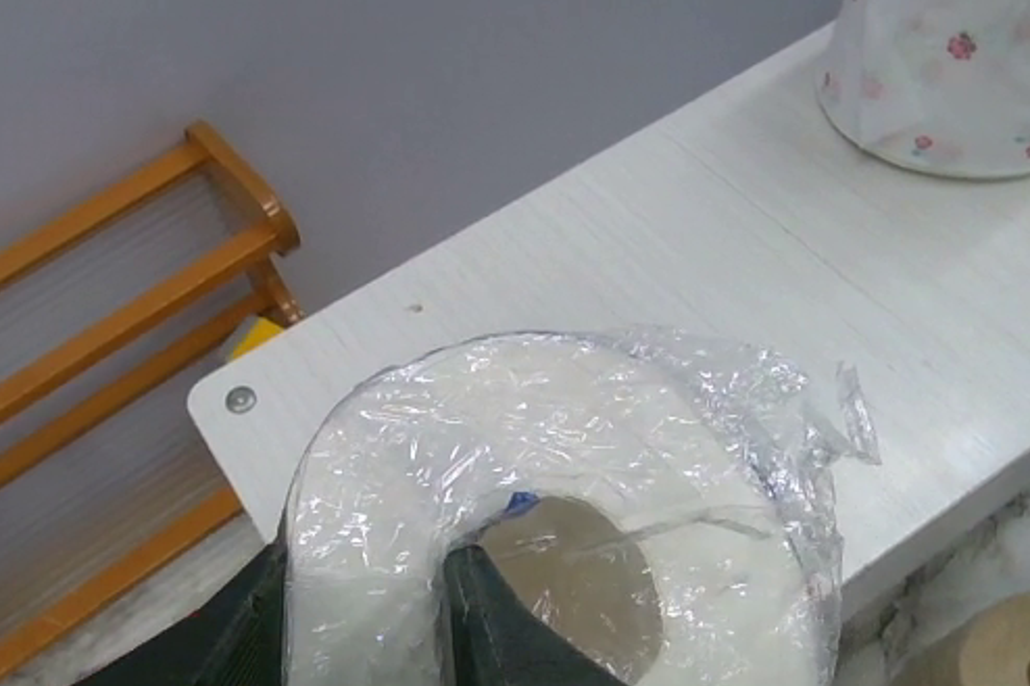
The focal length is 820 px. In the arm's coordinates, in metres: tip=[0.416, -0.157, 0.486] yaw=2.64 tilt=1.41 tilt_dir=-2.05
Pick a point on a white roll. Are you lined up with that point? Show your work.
White roll: pixel (570, 418)
Spot straight below the gripper: (368, 563)
Offset right in the image ≈ 0.039 m
Offset up in the image ≈ 0.026 m
Image right, in the arm's axes = (cos(yaw), sin(yaw)) = (cos(2.64), sin(2.64)) = (-0.877, 0.481)
Image up, in the arm's axes = (-sin(yaw), cos(yaw)) = (-0.481, -0.877)
Move = offset right × image right + offset up × image up = 0.039 × (-0.877, 0.481) + 0.026 × (-0.481, -0.877) = (-0.047, -0.004) m
New position = tip + move = (0.416, -0.157) + (-0.047, -0.004) = (0.369, -0.161) m
Distance to move = √((-0.047)² + (-0.004)²) = 0.047 m
Lined up (within 0.02 m)? 0.047 ≥ 0.02, so no
